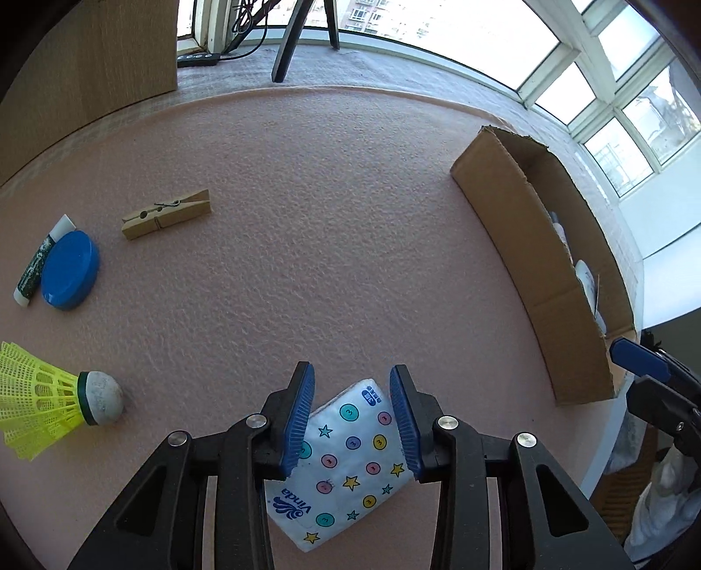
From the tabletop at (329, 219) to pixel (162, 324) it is 4.6 in.
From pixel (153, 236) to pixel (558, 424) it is 13.7 in.
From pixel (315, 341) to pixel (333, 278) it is 1.5 in.
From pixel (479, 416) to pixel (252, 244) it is 7.1 in.
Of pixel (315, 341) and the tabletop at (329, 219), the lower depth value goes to pixel (315, 341).
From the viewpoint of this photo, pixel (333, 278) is 6.1 in away.
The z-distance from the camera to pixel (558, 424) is 6.9 in.
